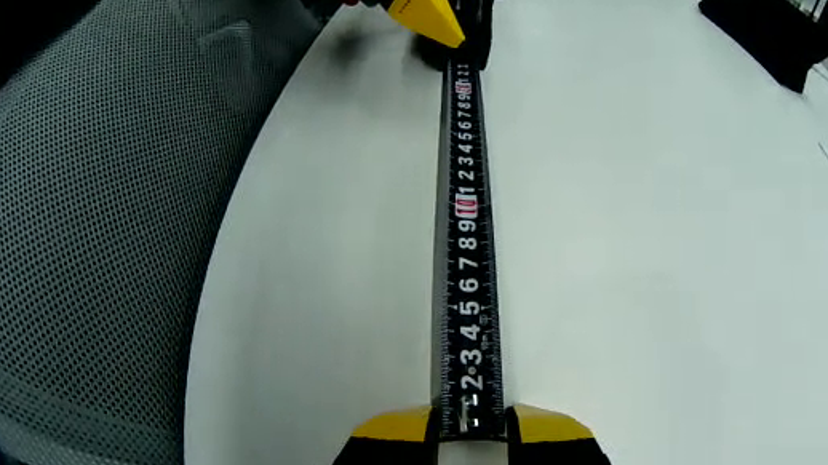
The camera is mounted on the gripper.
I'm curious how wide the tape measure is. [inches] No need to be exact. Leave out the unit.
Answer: 1
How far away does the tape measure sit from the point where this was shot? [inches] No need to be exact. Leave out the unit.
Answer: 6
